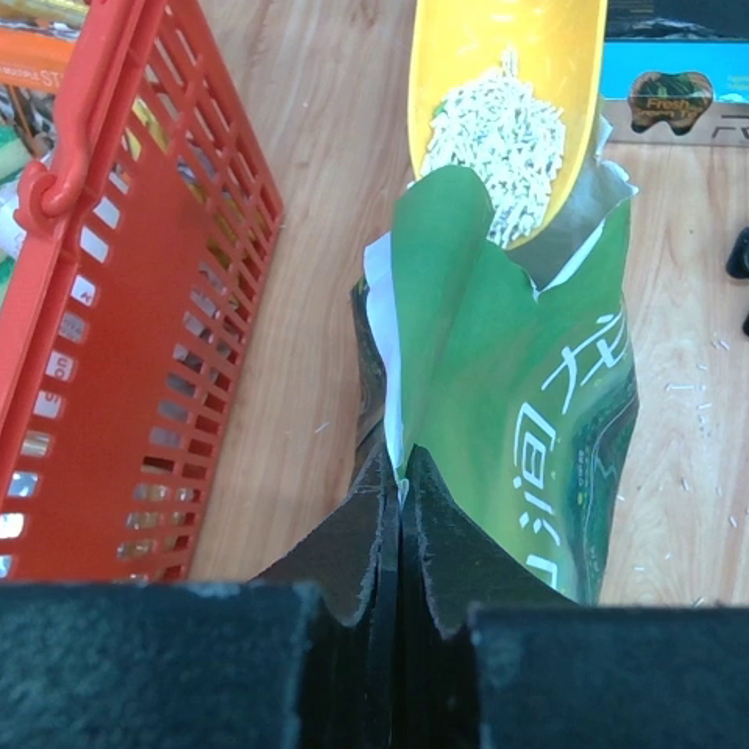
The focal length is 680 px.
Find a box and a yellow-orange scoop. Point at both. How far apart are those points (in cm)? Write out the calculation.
Box: at (690, 92), depth ≈ 39.9 cm
Yellow-orange scoop: at (451, 50), depth ≈ 22.1 cm
Difference in the image plane ≈ 16.6 cm
Depth difference = 39.9 − 22.1 = 17.8 cm
Distance = √(difference in the image plane² + depth difference²) = √(16.6² + 17.8²) = 24.3 cm
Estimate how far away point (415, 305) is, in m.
0.142
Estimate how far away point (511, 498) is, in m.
0.202
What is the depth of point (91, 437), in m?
0.288
